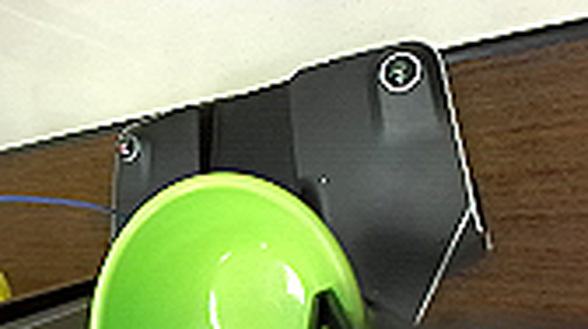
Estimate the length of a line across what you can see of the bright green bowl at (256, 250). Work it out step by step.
Physical size ≈ 11.2 cm
Edge pixels: (110, 250), (341, 250)
Size in the image = 341 - 110 = 231 px
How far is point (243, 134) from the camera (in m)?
0.599
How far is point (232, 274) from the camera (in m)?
0.186
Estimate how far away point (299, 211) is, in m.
0.171
